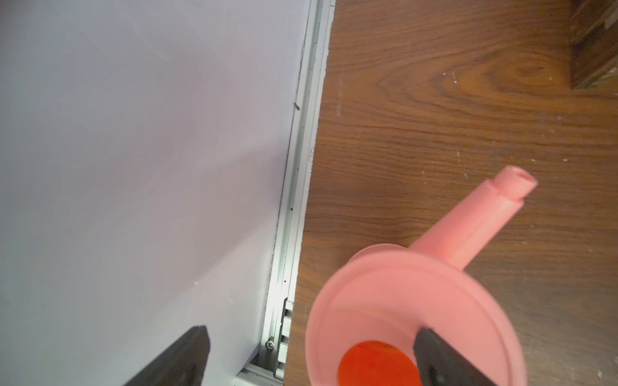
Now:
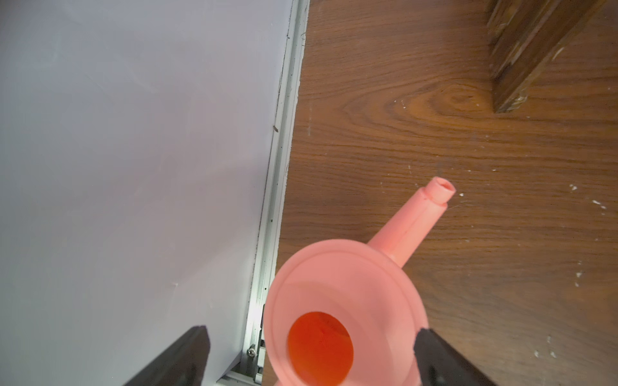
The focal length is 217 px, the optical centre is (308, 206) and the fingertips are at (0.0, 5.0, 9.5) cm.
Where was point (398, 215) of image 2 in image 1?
[456, 212]
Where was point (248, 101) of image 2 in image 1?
[268, 74]
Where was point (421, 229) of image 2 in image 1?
[488, 230]
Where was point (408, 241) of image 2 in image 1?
[472, 245]
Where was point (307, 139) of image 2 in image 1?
[336, 119]
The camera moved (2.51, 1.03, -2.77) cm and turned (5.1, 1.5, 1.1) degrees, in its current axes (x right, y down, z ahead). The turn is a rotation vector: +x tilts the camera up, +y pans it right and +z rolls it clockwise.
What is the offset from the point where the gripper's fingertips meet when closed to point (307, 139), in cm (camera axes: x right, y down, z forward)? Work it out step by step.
Same point in image 1: (336, 119)
Lens distortion: small
Without the rotation = (336, 119) rotated by (-5.1, -1.5, -1.1) degrees = (328, 140)
Parallax in x = 328 − 307 = 21 px
Pixels from centre = 328 − 308 = 20 px
Depth = (focal length × move right − pixels from centre × move ahead) ÷ parallax = (217 × 2.51 − 20 × (-2.77)) ÷ 21 = (544.67 − (-55.4)) ÷ 21 = 600.07 ÷ 21 = 28.6 cm
Right of the camera ≈ -0.2 cm
Down from the camera ≈ -8.3 cm
Offset = (right, down, depth) − fingertips = (-0.2, -8.3, 28.6) − (0.0, 5.0, 9.5) = (-0.2, -13.3, 19.1) cm
Is that point where the fingertips would close? no
